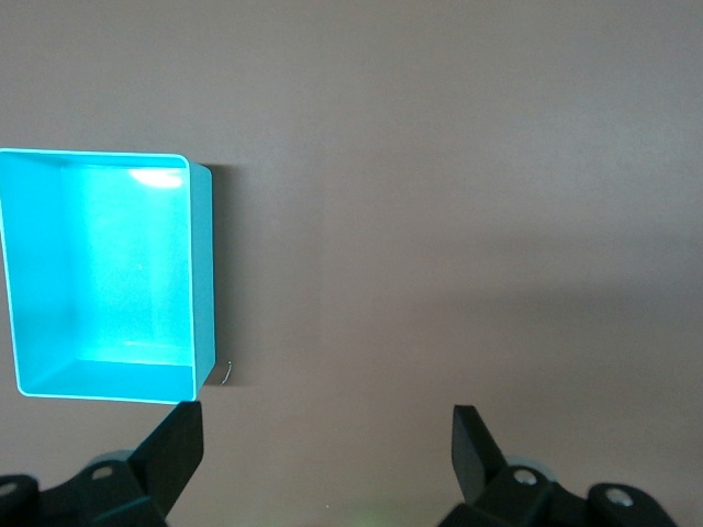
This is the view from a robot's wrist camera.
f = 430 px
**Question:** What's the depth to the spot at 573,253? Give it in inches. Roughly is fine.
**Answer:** About 24 in

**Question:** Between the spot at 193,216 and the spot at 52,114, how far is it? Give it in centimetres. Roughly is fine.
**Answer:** About 27 cm

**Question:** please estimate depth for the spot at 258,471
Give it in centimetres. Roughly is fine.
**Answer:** About 68 cm

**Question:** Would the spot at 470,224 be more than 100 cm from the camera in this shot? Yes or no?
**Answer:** No

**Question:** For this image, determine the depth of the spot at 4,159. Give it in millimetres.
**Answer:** About 530 mm

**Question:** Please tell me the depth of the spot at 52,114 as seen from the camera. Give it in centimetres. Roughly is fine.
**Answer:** About 60 cm

